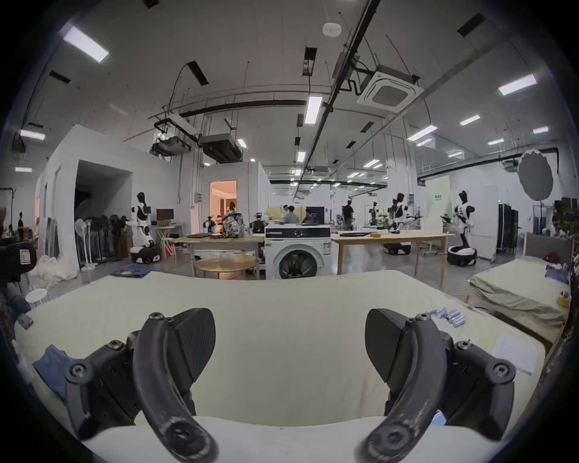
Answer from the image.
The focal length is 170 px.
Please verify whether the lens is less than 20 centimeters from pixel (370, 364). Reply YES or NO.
NO

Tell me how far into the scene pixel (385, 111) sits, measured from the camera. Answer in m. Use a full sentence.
In camera coordinates, pixel (385, 111) has a depth of 5.005 meters.

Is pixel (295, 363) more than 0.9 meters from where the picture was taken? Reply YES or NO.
NO

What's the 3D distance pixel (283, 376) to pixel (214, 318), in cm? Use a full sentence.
The straight-line distance between pixel (283, 376) and pixel (214, 318) is 36.2 centimeters.

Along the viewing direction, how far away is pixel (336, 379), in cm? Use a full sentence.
Seen from the camera, pixel (336, 379) lies at a depth of 29.6 centimeters.

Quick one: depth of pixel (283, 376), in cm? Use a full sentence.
In camera coordinates, pixel (283, 376) has a depth of 31.5 centimeters.

